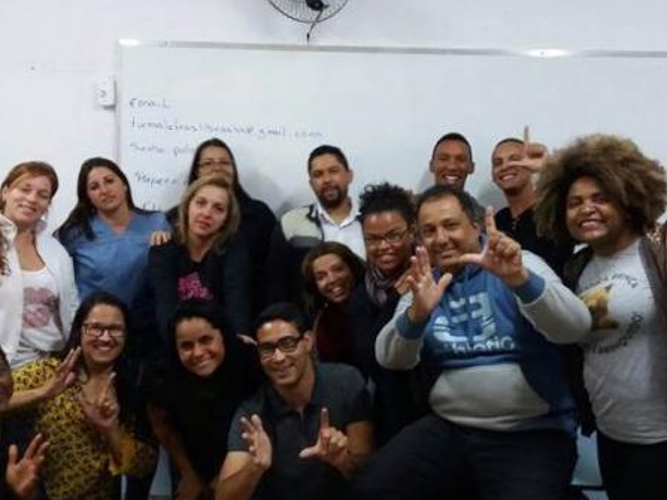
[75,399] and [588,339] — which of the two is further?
[75,399]

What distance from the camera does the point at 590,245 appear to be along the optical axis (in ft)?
6.61

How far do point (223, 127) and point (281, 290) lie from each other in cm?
98

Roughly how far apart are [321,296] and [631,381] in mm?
1053

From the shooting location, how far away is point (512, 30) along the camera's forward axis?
3376 millimetres

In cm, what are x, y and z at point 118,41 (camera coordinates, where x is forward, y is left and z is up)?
(357, 97, 94)

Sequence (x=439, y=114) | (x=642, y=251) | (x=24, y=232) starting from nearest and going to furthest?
(x=642, y=251) < (x=24, y=232) < (x=439, y=114)

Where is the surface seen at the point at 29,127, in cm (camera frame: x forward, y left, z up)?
(368, 140, 56)

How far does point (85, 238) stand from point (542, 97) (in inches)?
77.6

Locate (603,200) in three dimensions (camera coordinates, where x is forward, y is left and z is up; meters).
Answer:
(1.91, -0.67, 0.12)

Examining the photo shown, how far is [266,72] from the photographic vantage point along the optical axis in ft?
11.5

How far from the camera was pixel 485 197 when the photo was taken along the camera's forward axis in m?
3.42

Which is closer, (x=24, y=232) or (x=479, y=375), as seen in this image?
(x=479, y=375)

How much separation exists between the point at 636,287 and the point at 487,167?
1623mm

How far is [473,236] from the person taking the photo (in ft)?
6.64

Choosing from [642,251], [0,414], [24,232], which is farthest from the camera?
[24,232]

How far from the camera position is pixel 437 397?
6.57 ft

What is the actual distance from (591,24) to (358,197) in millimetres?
1240

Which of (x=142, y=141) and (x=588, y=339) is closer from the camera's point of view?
(x=588, y=339)

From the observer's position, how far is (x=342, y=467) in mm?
2081

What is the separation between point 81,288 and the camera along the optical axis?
3015 mm

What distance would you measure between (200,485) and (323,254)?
834mm

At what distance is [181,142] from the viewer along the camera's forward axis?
3.55 meters
